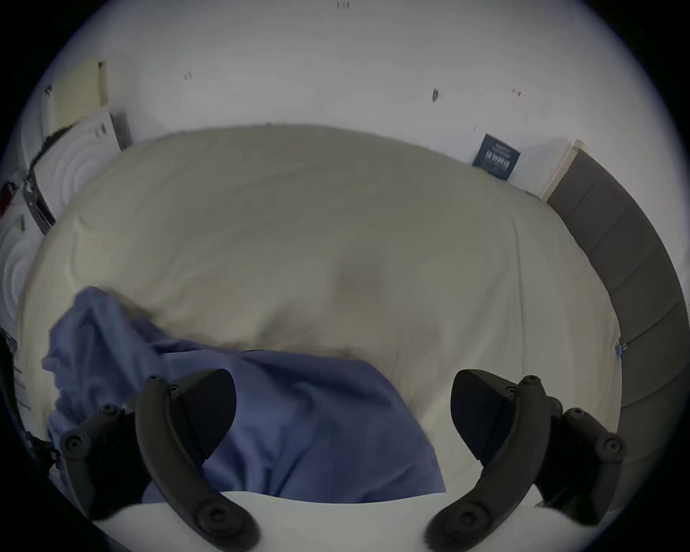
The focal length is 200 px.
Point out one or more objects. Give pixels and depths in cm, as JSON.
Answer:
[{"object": "shirt", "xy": [298, 421], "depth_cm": 13.2}]

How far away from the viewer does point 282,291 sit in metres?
0.20

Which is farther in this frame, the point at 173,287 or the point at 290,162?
the point at 290,162

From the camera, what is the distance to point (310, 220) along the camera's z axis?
263mm

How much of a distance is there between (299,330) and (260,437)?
4.06 inches

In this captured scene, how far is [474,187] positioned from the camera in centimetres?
41.1

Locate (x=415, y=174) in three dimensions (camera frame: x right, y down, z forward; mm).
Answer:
(153, -219, 389)

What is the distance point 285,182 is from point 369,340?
28.4cm

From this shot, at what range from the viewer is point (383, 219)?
0.28 meters

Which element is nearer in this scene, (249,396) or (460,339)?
(249,396)

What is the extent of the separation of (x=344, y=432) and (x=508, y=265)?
33.2cm

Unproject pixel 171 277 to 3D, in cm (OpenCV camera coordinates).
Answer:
(-21.1, 0.2, 18.8)

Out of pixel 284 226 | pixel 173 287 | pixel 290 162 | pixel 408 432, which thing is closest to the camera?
pixel 408 432

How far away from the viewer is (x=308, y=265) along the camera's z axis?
0.726ft

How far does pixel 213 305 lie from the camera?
0.18 m

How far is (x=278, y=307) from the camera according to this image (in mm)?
190

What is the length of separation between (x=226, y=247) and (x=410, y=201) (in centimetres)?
28.9

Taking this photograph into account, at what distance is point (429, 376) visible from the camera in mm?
167
